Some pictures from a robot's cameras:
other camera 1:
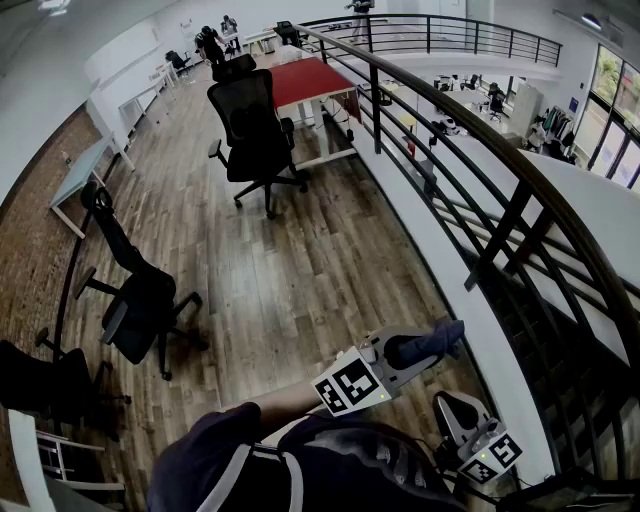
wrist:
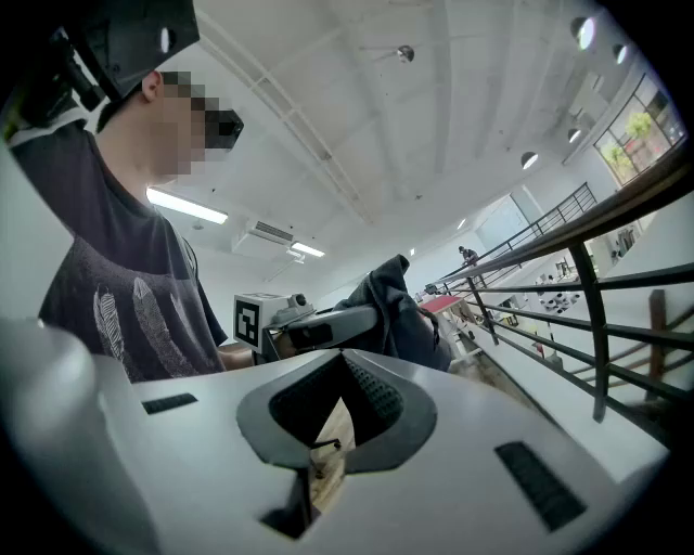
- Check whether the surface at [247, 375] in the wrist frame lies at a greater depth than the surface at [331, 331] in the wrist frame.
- nope
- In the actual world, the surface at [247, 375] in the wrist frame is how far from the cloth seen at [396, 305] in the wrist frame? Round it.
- 14 cm
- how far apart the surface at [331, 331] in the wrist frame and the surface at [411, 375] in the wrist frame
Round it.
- 11 cm
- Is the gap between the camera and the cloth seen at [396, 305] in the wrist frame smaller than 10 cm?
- nope
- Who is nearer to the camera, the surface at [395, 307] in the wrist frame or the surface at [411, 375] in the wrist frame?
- the surface at [411, 375] in the wrist frame
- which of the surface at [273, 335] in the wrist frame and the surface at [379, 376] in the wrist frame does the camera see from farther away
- the surface at [273, 335] in the wrist frame
